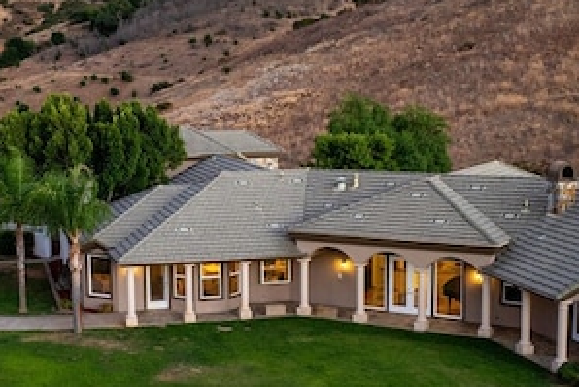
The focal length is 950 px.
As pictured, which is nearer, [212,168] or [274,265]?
[274,265]

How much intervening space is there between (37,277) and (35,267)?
1870 millimetres

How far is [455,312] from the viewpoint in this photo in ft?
90.0

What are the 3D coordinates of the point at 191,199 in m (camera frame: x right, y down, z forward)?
(-3.00, 0.18, 29.00)

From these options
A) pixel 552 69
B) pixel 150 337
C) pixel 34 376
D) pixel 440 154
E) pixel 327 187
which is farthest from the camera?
pixel 552 69

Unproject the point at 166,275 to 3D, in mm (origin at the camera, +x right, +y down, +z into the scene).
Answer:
(-3673, 2430, 28180)

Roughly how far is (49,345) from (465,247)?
11.3 meters

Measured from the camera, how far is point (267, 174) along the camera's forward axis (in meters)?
31.4

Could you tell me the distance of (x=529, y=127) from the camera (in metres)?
57.2

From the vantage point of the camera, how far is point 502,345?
25380 mm

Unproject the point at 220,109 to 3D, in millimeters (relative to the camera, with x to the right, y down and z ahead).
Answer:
(-5009, -6024, 69093)

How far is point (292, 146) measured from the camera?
5890 centimetres

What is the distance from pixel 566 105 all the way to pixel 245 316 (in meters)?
38.0

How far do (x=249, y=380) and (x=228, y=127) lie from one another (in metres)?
43.3

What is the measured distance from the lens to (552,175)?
2715 centimetres

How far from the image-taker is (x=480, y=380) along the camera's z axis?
2210cm

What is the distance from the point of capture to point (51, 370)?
2187 cm

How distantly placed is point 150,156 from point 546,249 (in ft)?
51.2

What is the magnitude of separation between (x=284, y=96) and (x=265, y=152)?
930 inches

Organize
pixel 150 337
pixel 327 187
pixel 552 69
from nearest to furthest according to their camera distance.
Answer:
pixel 150 337, pixel 327 187, pixel 552 69

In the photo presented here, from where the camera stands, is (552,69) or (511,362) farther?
(552,69)

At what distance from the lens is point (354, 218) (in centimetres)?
2788

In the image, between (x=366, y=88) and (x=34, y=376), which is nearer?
(x=34, y=376)
